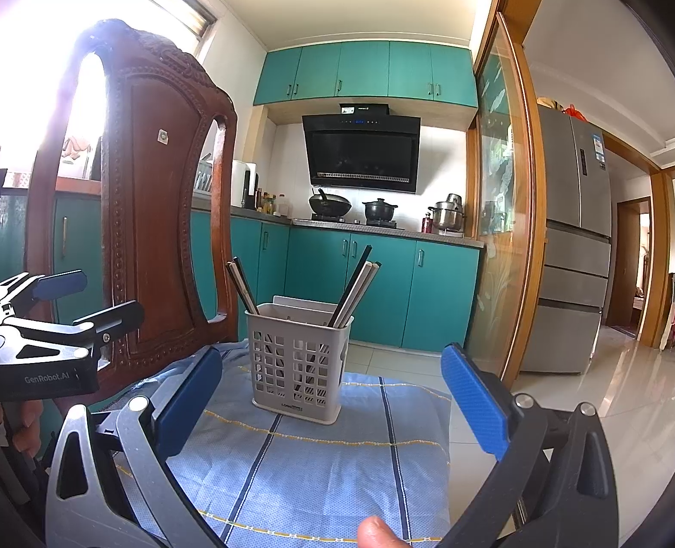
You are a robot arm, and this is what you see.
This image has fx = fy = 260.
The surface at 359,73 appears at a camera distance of 1.62 meters.
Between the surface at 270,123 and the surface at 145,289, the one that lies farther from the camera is the surface at 270,123.
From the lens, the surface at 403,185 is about 2.01 meters away.
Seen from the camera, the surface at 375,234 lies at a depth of 1.66 meters.
